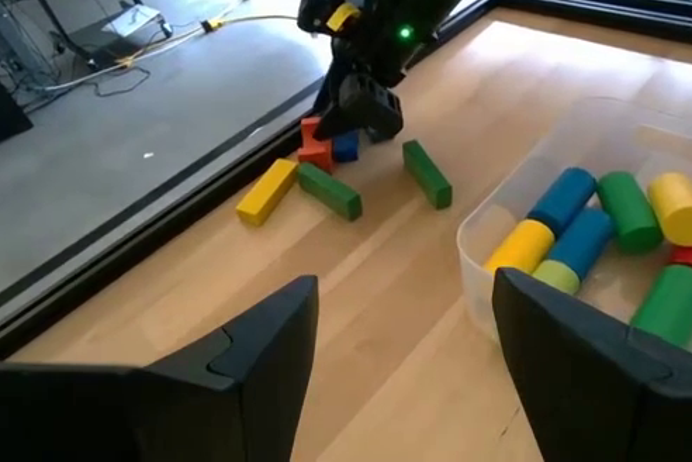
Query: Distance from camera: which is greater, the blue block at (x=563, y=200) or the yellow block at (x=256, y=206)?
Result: The yellow block
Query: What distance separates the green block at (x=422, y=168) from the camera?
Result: 41.5 cm
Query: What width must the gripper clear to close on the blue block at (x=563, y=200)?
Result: 2.9 cm
